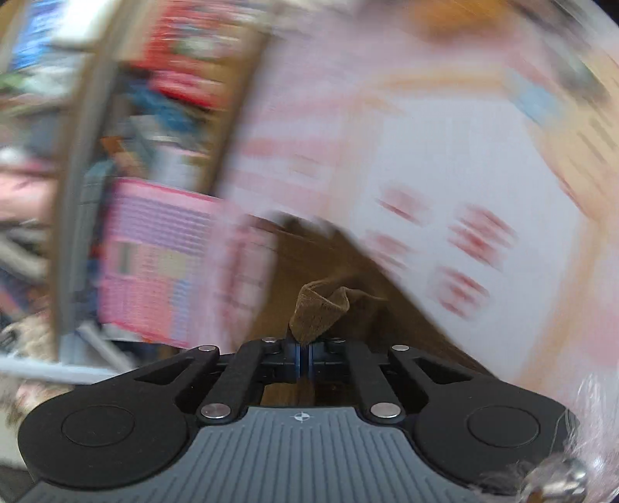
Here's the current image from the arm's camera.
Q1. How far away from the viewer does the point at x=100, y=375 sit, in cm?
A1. 51.4

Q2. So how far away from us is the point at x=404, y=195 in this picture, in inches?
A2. 7.6

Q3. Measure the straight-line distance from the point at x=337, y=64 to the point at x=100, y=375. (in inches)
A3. 29.5

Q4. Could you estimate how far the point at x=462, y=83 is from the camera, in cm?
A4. 15.2

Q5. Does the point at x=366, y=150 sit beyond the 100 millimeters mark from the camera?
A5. yes

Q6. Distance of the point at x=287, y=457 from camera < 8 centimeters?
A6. yes

